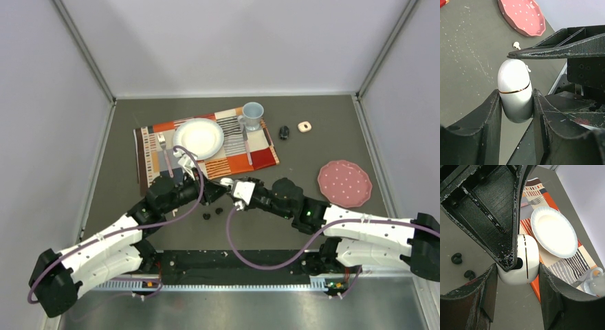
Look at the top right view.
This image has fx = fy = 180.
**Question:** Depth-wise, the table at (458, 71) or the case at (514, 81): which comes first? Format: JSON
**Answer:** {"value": "case"}

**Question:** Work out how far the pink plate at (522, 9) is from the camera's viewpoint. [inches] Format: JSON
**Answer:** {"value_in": 23.4}

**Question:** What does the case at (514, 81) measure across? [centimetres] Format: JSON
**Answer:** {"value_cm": 2.4}

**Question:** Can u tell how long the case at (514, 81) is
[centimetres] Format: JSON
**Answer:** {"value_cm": 4.9}

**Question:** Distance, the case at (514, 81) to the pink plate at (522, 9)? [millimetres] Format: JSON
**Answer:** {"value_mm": 516}

